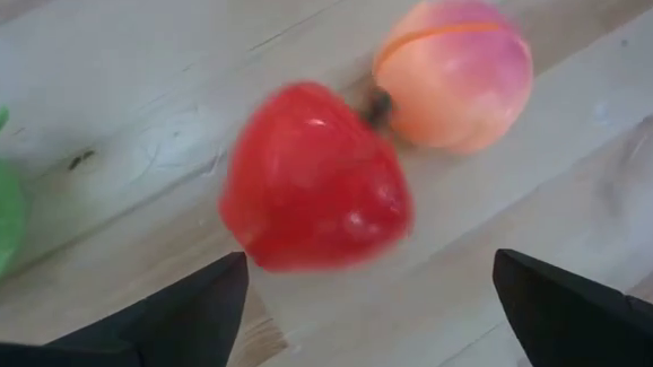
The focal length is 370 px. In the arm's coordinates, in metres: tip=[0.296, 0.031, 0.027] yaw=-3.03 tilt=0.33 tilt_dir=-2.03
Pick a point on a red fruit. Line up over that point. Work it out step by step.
Red fruit: pixel (314, 182)
Going straight down, the gripper lands at: (366, 258)
Offset right in the image ≈ -0.016 m
Offset up in the image ≈ 0.024 m
Image right, in the arm's axes = (cos(yaw), sin(yaw)) = (cos(-3.03), sin(-3.03)) = (-0.994, -0.111)
Image up, in the arm's axes = (-sin(yaw), cos(yaw)) = (0.111, -0.994)
Move = offset right · image right + offset up · image up = -0.016 · (-0.994, -0.111) + 0.024 · (0.111, -0.994) = (0.019, -0.022) m
Goal = tip + move = (0.296, 0.031) + (0.019, -0.022) = (0.315, 0.009) m
Length of the move = √(0.019² + (-0.022)²) = 0.029 m
Already lined up (within 0.02 m)? 0.029 ≥ 0.02, so no
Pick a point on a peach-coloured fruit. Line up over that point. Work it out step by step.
Peach-coloured fruit: pixel (459, 72)
Going straight down, the gripper lands at: (366, 258)
Offset right in the image ≈ 0.030 m
Offset up in the image ≈ 0.058 m
Image right, in the arm's axes = (cos(yaw), sin(yaw)) = (cos(-3.03), sin(-3.03)) = (-0.994, -0.111)
Image up, in the arm's axes = (-sin(yaw), cos(yaw)) = (0.111, -0.994)
Move = offset right · image right + offset up · image up = 0.030 · (-0.994, -0.111) + 0.058 · (0.111, -0.994) = (-0.023, -0.061) m
Goal = tip + move = (0.296, 0.031) + (-0.023, -0.061) = (0.273, -0.030) m
Length of the move = √((-0.023)² + (-0.061)²) = 0.065 m
Already lined up (within 0.02 m)? 0.065 ≥ 0.02, so no
